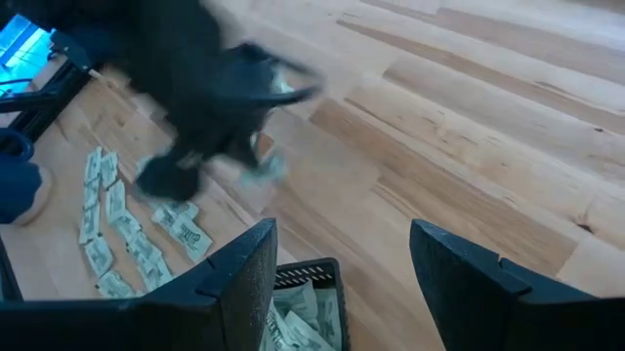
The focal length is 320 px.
What depth would a depth sensor at the camera report for the spot at <192, 332>?
The depth is 1.9 in.
Can you tell how far the spot at <510, 148> is from the camera?
Maybe 11.8 in.
What is the distance between the camera and the spot at <321, 27>?
About 17.3 in.
How much distance lies between the spot at <153, 253> and the spot at <321, 27>, point to point?
Around 14.7 in.
Relative to the spot at <228, 103>, how far back does the spot at <337, 20> sit?
By about 7.7 in.
